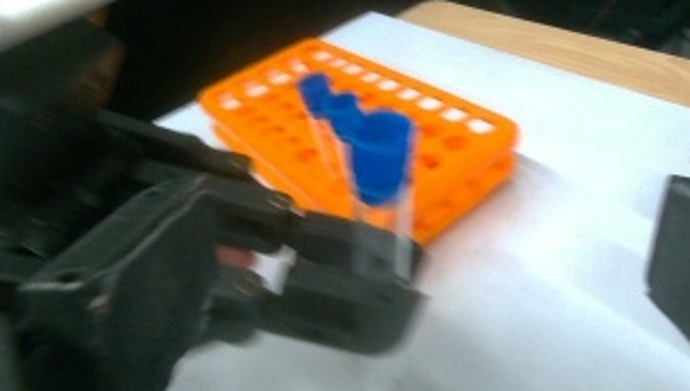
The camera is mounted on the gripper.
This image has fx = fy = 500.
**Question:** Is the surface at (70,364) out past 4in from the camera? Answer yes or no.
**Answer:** No

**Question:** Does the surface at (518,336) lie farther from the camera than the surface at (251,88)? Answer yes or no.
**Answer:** No

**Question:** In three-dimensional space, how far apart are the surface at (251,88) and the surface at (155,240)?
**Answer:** 14.5in

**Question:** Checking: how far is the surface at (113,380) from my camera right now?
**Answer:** 2.6in

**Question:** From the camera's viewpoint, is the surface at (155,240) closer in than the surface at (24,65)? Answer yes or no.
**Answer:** Yes

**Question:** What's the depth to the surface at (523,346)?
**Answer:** 9.5in

